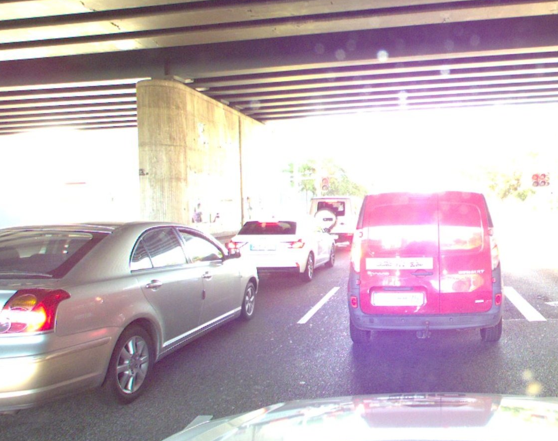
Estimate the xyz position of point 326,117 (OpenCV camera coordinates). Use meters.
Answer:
(2.07, -4.11, 19.79)

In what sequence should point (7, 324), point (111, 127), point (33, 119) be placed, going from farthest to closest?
point (111, 127)
point (33, 119)
point (7, 324)

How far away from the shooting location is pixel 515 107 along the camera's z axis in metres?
16.8

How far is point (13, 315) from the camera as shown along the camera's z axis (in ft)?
12.4

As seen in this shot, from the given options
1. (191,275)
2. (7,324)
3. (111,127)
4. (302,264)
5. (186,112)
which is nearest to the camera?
(7,324)

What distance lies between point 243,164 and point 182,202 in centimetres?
443

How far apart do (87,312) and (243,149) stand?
47.2 ft

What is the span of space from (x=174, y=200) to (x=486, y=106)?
1153cm

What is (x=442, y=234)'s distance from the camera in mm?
4941

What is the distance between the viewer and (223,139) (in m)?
16.4

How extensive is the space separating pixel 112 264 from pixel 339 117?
54.1 ft

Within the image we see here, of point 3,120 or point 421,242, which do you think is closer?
point 421,242

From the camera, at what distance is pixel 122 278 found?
4.46 m

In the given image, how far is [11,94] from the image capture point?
18.1 meters

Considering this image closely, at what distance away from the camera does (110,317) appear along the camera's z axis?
4168 mm

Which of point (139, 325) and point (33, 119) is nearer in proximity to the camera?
point (139, 325)

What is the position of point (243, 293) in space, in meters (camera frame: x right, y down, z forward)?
(-0.37, 0.92, 6.67)

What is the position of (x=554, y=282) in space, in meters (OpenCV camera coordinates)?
(5.42, 1.25, 8.55)

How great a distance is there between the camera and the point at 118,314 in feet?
14.2

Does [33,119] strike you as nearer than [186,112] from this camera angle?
No

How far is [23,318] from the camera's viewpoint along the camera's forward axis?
3750 millimetres

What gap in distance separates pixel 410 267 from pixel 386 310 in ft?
1.68

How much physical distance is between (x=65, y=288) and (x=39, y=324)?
0.91 feet
